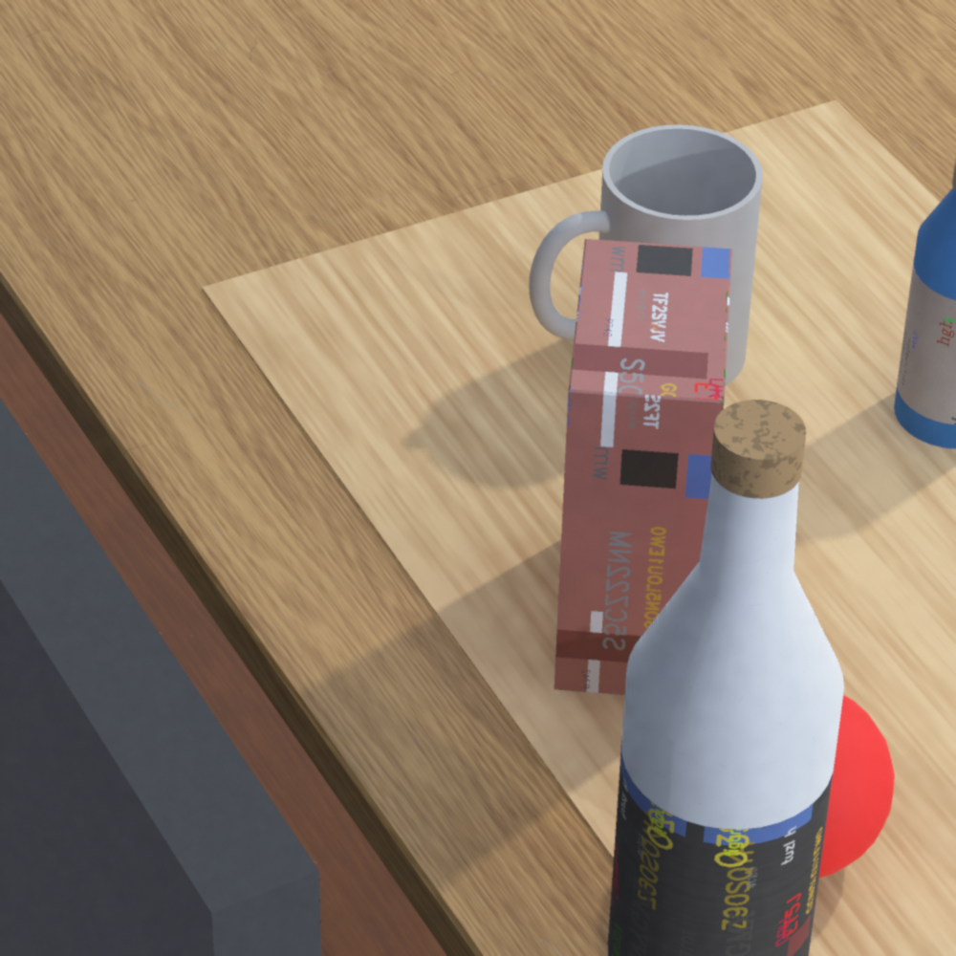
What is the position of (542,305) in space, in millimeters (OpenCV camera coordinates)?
(30, -81, 1496)

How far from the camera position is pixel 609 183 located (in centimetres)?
147.1

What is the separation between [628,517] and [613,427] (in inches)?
1.90

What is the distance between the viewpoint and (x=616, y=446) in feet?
4.203

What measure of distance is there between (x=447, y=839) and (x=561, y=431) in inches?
10.25

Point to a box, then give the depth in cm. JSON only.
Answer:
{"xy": [636, 445], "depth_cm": 128.0}

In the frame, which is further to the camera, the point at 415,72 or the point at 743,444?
the point at 415,72

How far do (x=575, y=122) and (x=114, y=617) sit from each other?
1134 millimetres

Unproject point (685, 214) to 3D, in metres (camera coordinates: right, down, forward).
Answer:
(0.100, -0.126, 1.537)

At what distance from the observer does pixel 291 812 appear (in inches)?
94.51

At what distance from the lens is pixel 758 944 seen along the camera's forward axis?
1.160 meters

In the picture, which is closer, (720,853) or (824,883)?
(720,853)

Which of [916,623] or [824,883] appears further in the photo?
[916,623]

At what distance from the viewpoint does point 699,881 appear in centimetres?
113.6

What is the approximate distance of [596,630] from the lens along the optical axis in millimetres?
1349

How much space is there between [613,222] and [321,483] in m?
0.180

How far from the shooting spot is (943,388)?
4.845ft

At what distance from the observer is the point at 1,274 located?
1.588 meters
